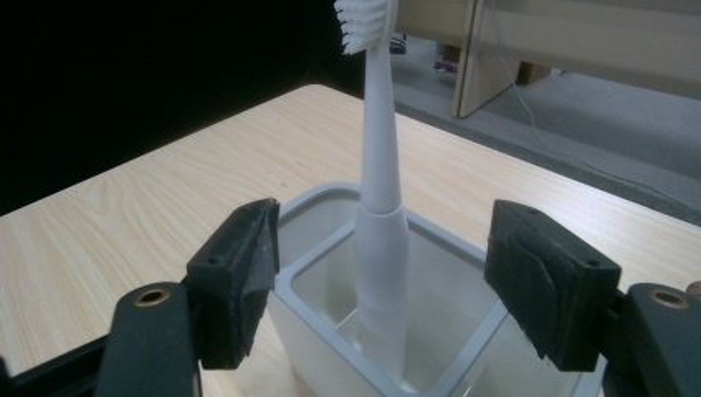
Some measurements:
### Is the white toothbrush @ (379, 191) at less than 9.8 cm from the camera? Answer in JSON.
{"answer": false}

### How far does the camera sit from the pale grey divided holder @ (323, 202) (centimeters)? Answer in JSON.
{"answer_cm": 20.8}

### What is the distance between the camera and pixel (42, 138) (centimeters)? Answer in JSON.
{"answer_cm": 51.5}

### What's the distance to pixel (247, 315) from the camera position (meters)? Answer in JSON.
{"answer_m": 0.075}

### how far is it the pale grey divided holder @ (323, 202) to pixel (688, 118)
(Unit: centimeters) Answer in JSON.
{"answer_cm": 246.1}

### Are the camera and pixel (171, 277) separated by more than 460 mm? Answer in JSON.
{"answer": false}

